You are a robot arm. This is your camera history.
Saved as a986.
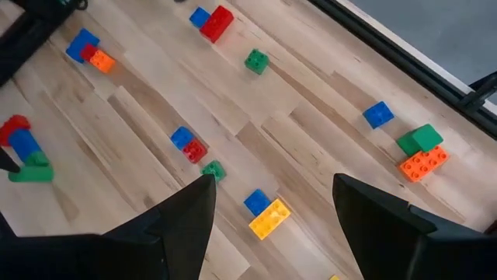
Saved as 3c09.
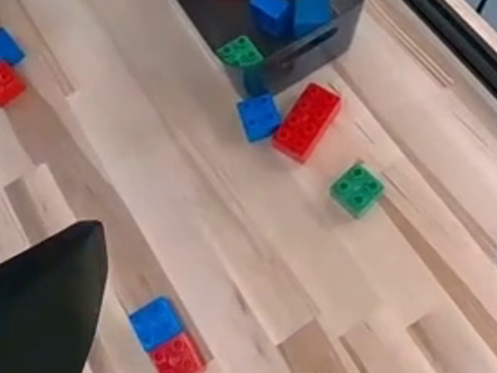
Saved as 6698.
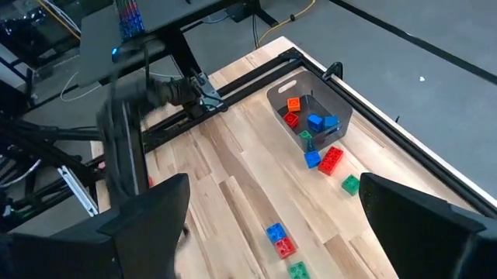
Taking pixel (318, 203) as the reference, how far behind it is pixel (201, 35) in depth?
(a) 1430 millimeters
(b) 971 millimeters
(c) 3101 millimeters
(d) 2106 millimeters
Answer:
d
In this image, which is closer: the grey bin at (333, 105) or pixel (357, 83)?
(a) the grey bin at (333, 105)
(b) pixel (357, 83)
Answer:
a
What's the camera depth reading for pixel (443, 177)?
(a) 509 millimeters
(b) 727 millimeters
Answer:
a
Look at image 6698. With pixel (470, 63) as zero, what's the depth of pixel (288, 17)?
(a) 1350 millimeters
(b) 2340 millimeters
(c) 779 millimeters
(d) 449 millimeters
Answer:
c
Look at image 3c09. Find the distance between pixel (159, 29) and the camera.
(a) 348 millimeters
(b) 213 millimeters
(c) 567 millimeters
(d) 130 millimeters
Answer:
c
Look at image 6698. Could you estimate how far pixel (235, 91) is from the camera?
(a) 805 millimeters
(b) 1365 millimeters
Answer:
a
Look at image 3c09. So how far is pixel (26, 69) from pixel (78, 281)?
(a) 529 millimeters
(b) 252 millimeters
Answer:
a
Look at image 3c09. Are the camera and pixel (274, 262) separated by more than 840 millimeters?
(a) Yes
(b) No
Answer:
b
